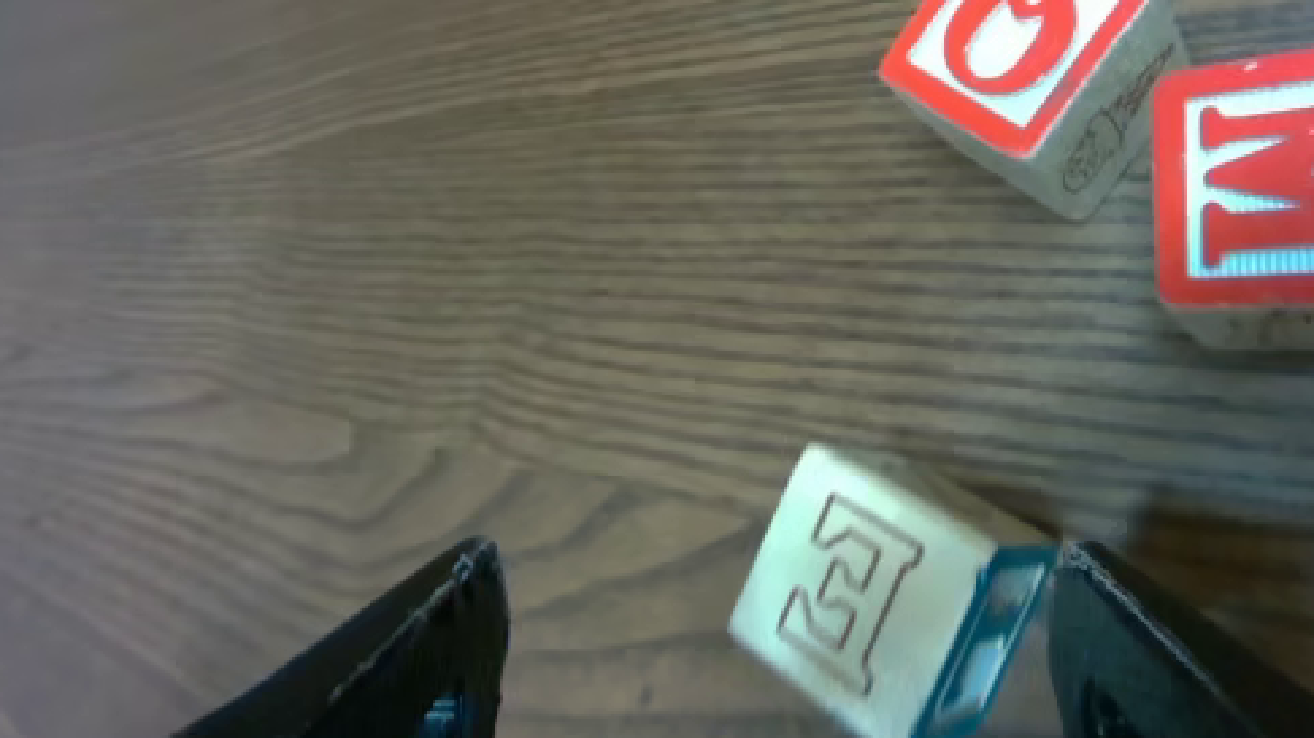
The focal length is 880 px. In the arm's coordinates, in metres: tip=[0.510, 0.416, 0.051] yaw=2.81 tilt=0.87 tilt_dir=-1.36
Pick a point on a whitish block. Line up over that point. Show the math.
Whitish block: at (898, 579)
Where the gripper would land: (873, 577)
Offset right in the image ≈ 0.004 m
Offset up in the image ≈ -0.001 m
Image right, in the arm's axes = (cos(yaw), sin(yaw)) = (cos(2.81), sin(2.81)) = (-0.946, 0.326)
Image up, in the arm's axes = (-sin(yaw), cos(yaw)) = (-0.326, -0.946)
Move = offset right × image right + offset up × image up = 0.004 × (-0.946, 0.326) + (-0.001) × (-0.326, -0.946) = (-0.003, 0.002) m
New position = tip + move = (0.510, 0.416) + (-0.003, 0.002) = (0.507, 0.418) m
Distance to move = √((-0.003)² + 0.002²) = 0.004 m
Lined up to begin with (within 0.02 m)? 0.004 < 0.02, so yes
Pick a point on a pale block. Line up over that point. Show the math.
Pale block: at (1312, 239)
Where the gripper would land: (873, 577)
Offset right in the image ≈ 0.056 m
Offset up in the image ≈ 0.037 m
Image right, in the arm's axes = (cos(yaw), sin(yaw)) = (cos(2.81), sin(2.81)) = (-0.946, 0.326)
Image up, in the arm's axes = (-sin(yaw), cos(yaw)) = (-0.326, -0.946)
Move = offset right × image right + offset up × image up = 0.056 × (-0.946, 0.326) + 0.037 × (-0.326, -0.946) = (-0.065, -0.017) m
New position = tip + move = (0.510, 0.416) + (-0.065, -0.017) = (0.445, 0.399) m
Distance to move = √((-0.065)² + (-0.017)²) = 0.067 m
Lined up to begin with (within 0.02 m)? 0.067 ≥ 0.02, so no
